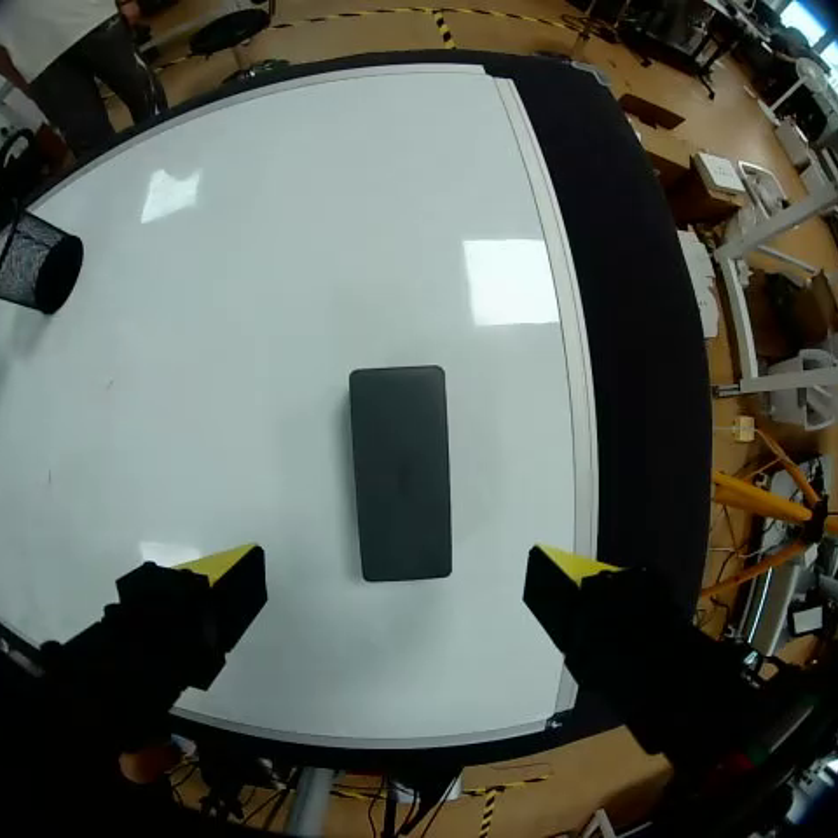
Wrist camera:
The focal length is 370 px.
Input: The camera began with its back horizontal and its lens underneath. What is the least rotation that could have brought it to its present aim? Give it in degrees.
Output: 2
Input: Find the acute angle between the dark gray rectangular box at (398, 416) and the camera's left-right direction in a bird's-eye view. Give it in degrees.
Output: 87
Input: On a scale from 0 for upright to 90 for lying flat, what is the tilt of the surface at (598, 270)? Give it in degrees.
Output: 90
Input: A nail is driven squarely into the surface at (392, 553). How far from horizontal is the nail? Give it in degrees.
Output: 89
